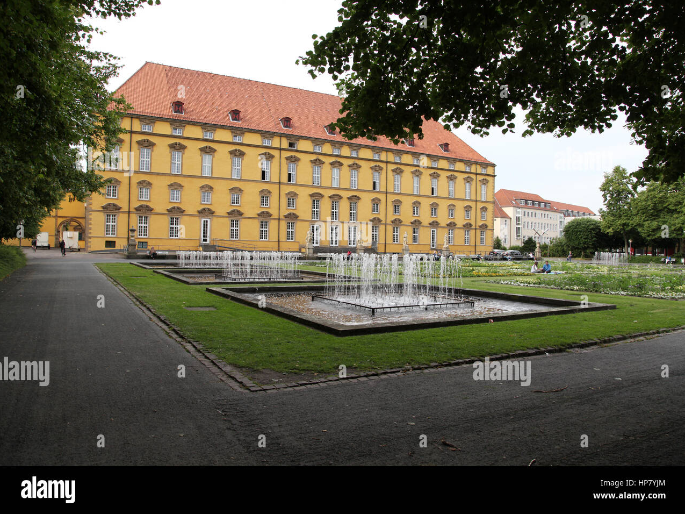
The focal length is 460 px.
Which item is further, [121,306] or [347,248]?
[347,248]

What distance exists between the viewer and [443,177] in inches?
2752

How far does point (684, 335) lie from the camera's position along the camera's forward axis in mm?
10361

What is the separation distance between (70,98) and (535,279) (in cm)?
2209

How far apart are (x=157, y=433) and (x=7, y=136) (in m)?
6.74

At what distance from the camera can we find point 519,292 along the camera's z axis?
18.5 metres

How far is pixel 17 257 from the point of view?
27831 mm

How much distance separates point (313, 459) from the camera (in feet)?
13.4

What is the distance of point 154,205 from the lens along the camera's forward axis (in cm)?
5157

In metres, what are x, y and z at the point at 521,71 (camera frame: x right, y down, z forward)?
(3.66, -3.77, 9.30)

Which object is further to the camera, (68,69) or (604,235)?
(604,235)

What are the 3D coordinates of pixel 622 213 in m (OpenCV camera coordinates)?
(41.56, -6.42, 67.74)

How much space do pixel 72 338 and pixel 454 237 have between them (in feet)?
218

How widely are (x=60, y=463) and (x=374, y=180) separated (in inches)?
2460

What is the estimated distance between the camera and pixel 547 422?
5.06 metres

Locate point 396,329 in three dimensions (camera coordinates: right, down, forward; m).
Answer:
(1.16, 1.56, 9.87)

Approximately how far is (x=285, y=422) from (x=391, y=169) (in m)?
63.0

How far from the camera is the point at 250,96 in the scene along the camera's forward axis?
60.4 m

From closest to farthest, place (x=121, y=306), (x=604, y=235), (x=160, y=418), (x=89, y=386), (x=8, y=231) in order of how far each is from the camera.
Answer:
(x=160, y=418) < (x=89, y=386) < (x=121, y=306) < (x=8, y=231) < (x=604, y=235)

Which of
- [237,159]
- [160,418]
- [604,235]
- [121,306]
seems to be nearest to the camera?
[160,418]

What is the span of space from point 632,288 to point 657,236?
177 feet

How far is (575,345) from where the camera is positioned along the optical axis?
9008 millimetres
